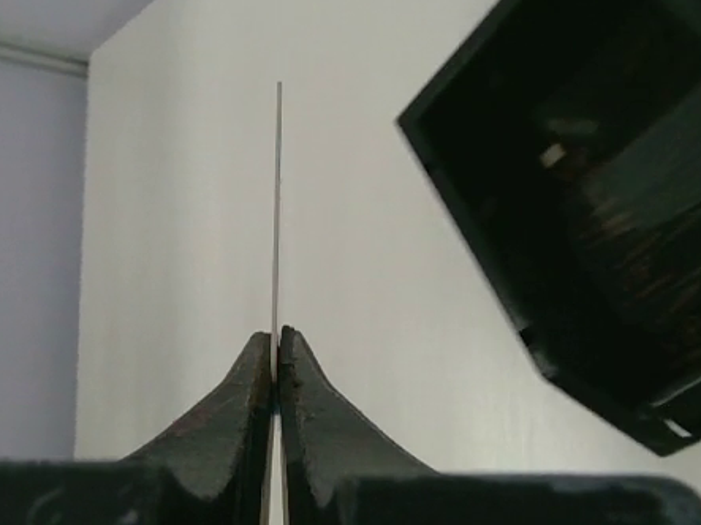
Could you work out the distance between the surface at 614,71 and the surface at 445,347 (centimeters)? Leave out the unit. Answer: 17.3
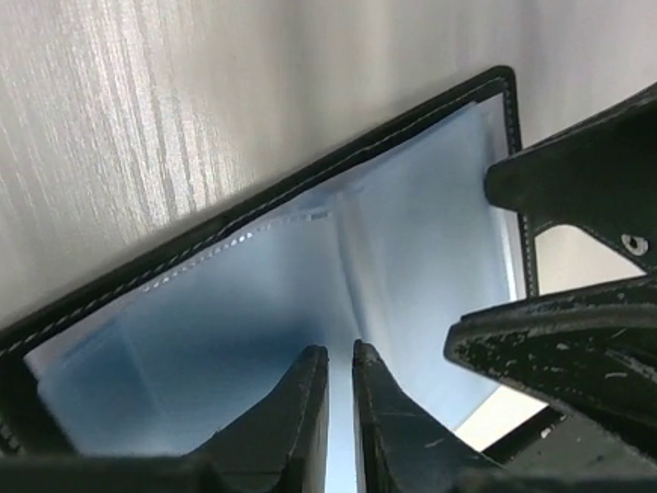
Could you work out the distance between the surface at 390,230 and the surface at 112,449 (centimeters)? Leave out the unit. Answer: 8.5
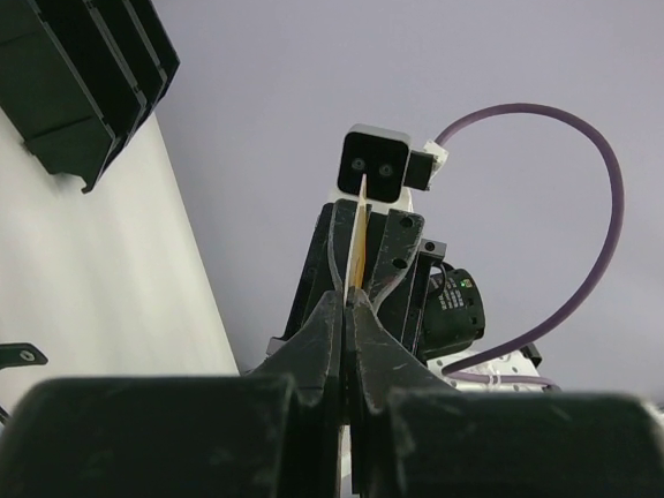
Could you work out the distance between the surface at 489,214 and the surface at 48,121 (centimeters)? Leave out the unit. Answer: 64.7
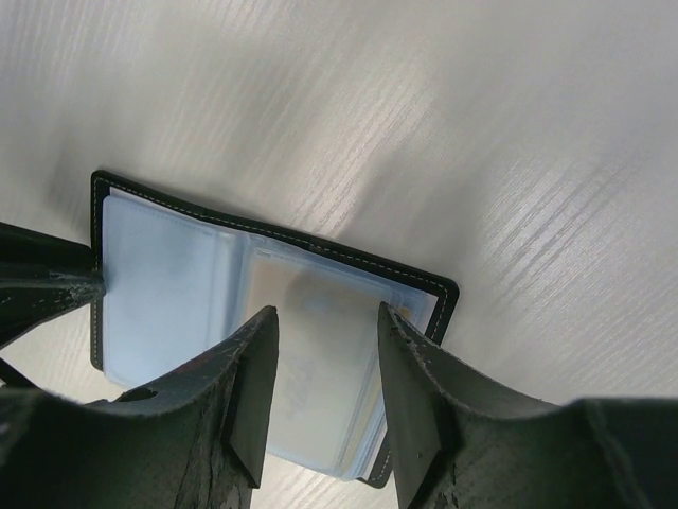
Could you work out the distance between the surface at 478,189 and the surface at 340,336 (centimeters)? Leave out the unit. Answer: 7.5
